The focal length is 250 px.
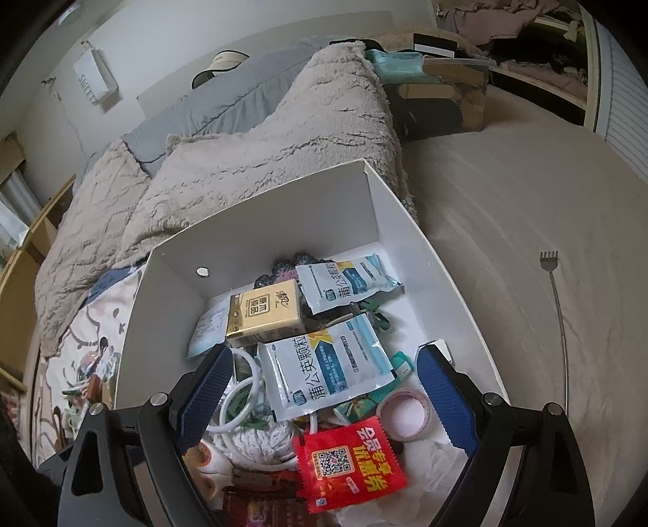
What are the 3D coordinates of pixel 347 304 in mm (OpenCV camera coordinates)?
(20, 23, 236)

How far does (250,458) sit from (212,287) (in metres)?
0.23

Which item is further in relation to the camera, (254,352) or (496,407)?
(254,352)

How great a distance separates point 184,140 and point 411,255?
75.1 centimetres

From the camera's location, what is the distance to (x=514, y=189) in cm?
31.3

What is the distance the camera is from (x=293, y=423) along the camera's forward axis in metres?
0.17

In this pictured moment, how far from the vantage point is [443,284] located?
13.5cm

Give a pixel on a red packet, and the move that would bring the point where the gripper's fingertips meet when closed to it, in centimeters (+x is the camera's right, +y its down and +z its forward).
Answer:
[350,466], offset (1.5, 8.7, 0.3)

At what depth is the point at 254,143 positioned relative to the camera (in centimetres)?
37.1

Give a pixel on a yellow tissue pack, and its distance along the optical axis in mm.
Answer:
(263,316), 221 mm

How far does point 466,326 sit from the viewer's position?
114 millimetres

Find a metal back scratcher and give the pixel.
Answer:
[561,325]

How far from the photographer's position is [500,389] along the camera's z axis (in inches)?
3.33

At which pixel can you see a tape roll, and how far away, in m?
(404, 414), 0.163 m

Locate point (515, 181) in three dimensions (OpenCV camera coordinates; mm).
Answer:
(331, -173, 321)

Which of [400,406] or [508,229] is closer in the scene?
[400,406]

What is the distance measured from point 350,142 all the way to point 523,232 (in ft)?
0.87

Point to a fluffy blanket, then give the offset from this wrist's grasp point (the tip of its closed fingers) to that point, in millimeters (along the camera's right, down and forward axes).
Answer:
(263, 142), offset (-98, -250, 211)

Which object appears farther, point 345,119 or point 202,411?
point 345,119

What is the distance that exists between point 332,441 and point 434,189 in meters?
0.38

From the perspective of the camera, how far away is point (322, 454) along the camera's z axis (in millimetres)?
141

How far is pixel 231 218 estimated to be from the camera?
24.4 cm
